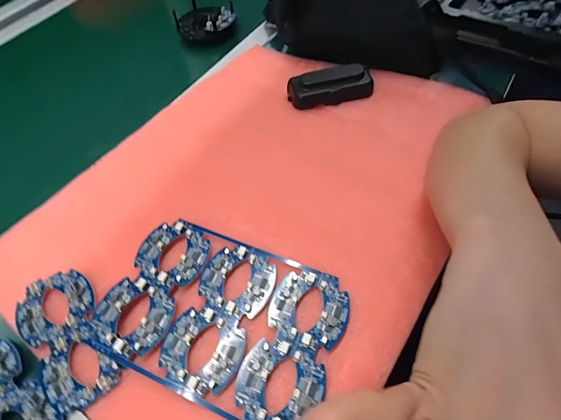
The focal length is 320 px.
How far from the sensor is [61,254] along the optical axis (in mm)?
323

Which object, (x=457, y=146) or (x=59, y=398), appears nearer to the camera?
(x=59, y=398)

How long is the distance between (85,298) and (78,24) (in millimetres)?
663

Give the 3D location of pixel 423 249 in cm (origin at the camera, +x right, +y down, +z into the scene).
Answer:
(13.7, 3.9, 31.7)

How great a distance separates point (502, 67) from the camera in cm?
46.2

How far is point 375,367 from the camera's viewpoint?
26.1 cm

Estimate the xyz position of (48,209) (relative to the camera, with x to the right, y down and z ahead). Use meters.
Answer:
(-0.262, -0.001, 0.356)

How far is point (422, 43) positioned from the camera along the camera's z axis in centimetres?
44.9

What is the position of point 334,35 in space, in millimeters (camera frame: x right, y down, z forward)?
(76, -246, 473)

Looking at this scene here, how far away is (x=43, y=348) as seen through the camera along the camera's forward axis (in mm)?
273

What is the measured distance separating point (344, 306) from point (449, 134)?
0.668ft

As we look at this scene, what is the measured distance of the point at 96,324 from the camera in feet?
0.895

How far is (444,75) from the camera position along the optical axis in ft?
1.501

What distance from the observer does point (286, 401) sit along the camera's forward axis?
245mm

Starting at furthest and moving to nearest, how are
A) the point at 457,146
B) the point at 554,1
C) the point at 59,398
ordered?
1. the point at 554,1
2. the point at 457,146
3. the point at 59,398

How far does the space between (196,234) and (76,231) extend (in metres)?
0.135

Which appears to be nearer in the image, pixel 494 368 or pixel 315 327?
pixel 494 368

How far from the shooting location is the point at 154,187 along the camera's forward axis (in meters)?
0.376

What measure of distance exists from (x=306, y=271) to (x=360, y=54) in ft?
1.163

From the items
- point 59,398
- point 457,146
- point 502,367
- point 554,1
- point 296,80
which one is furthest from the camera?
point 554,1

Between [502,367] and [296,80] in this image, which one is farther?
[296,80]

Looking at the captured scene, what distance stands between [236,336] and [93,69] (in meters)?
0.719

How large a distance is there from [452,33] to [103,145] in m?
0.715
